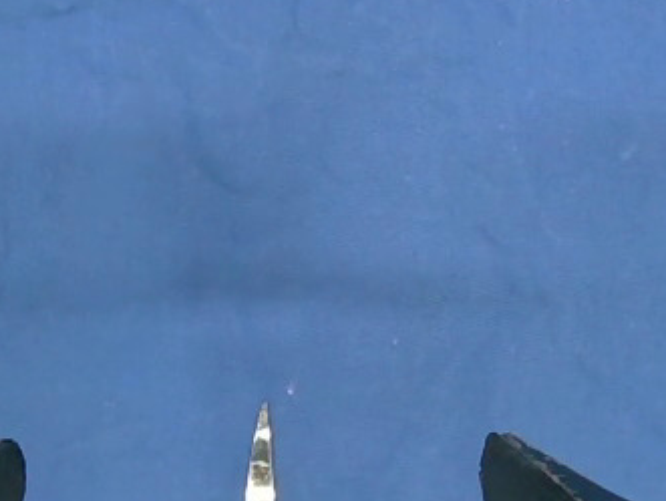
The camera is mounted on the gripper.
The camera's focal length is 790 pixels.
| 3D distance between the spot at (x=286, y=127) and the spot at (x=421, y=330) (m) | 0.076 |
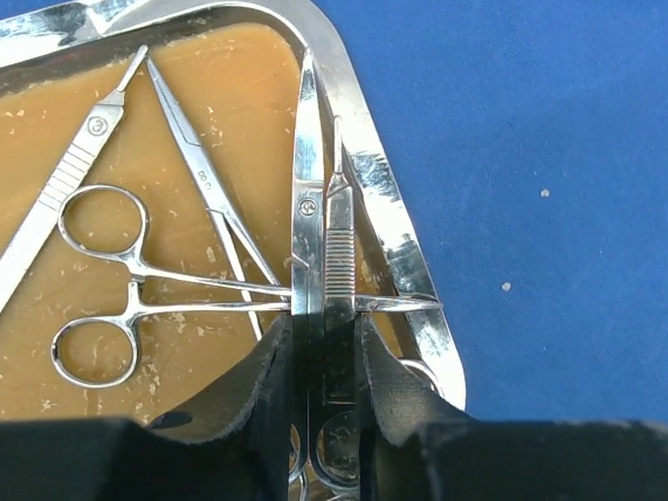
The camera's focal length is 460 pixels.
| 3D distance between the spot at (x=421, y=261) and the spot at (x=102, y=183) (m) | 0.109 |
